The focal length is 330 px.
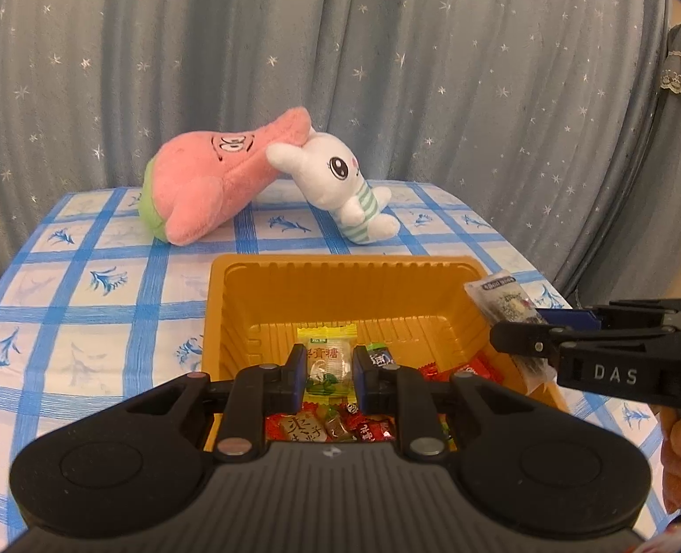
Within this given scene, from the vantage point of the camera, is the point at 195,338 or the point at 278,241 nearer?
the point at 195,338

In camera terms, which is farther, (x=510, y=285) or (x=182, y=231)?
(x=182, y=231)

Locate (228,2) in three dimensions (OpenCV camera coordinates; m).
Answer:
(-0.203, -0.505, 0.420)

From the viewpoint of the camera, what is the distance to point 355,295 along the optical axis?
31.5 centimetres

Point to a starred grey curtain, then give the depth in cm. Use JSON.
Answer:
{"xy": [384, 82], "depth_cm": 52.9}

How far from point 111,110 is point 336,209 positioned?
0.458 meters

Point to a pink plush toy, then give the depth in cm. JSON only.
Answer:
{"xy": [212, 182], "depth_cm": 33.5}

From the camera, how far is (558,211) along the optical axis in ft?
3.051

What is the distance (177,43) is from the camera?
40.9 centimetres

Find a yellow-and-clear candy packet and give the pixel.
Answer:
(326, 363)

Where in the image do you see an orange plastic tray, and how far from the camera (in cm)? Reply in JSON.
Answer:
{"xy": [348, 275], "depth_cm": 30.2}

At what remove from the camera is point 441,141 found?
2.290 ft

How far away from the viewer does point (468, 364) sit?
289 mm

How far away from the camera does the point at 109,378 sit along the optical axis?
225 millimetres

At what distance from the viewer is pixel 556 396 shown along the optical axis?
0.215 metres

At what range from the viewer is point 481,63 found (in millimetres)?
581

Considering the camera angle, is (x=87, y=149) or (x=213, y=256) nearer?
(x=213, y=256)

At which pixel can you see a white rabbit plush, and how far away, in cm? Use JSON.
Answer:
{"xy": [344, 187], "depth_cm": 37.4}

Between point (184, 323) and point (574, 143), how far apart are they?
3.713 feet

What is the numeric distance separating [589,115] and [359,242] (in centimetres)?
94.8

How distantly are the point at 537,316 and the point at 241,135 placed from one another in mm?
378

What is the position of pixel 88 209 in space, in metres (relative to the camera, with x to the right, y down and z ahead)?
(-0.414, -0.110, 0.416)
